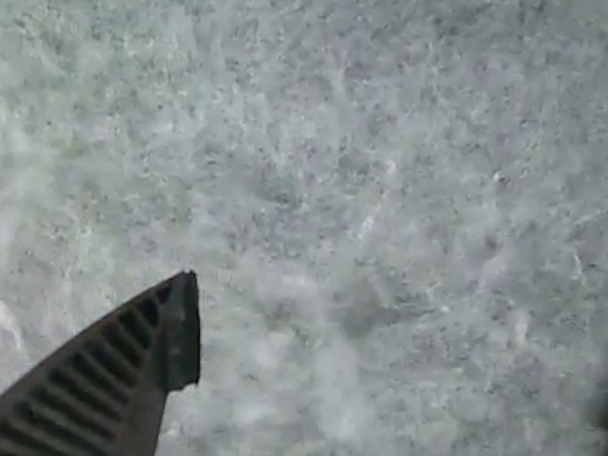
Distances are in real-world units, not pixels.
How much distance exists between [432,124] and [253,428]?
10.4 cm

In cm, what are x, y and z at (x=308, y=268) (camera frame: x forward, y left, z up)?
(21.0, -0.1, -1.2)

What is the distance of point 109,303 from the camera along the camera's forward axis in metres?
0.21

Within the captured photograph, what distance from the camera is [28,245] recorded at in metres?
0.21

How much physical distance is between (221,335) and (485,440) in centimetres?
8.3

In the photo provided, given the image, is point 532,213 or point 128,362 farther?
point 532,213

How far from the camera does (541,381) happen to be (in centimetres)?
21.5

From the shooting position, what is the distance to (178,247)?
0.21 metres

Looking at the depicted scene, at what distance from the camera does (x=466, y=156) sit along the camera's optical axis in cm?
20.3

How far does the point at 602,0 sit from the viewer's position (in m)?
0.20

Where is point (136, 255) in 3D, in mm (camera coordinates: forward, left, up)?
(210, 49, -8)

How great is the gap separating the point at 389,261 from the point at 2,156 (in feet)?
0.38

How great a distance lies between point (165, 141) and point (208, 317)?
0.175 feet

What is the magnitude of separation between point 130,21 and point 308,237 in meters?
0.08

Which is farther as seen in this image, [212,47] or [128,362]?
[212,47]

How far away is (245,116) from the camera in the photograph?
0.662 feet

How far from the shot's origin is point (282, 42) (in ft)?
0.65

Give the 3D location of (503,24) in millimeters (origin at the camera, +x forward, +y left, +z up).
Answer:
(196, -54, 55)

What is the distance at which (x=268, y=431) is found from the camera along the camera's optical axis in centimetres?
22.0

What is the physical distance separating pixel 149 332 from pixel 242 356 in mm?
106
